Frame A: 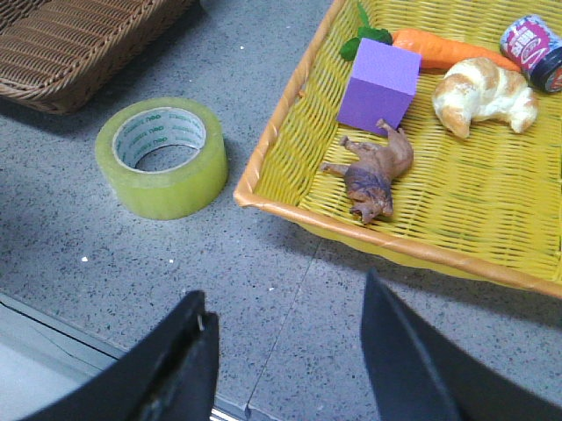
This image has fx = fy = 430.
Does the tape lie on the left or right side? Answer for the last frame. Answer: Left
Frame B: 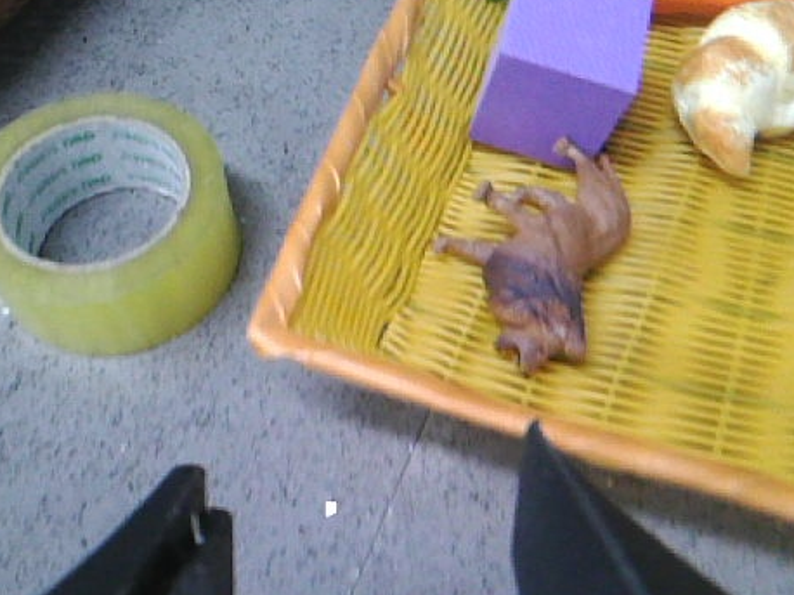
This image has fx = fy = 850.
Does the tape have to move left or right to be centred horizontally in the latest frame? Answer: Right
